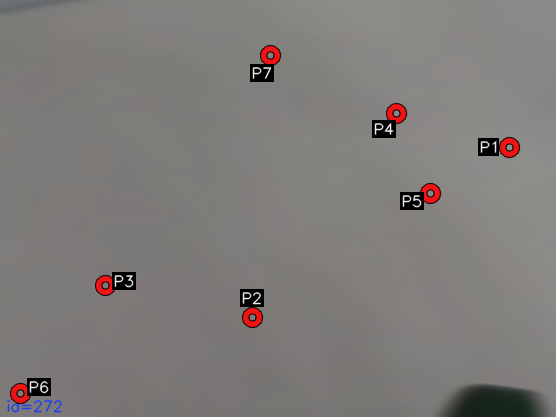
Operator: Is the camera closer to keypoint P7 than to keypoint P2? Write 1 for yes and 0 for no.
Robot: 0
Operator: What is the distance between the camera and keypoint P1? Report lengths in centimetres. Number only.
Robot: 40.5
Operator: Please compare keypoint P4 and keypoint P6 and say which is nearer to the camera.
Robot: keypoint P6
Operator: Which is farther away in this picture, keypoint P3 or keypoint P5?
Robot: keypoint P5
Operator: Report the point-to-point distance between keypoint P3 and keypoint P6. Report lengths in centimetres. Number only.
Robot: 4.7
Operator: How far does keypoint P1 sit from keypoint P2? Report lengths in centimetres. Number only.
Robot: 14.1
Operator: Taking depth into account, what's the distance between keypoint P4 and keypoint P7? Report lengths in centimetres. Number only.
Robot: 5.8
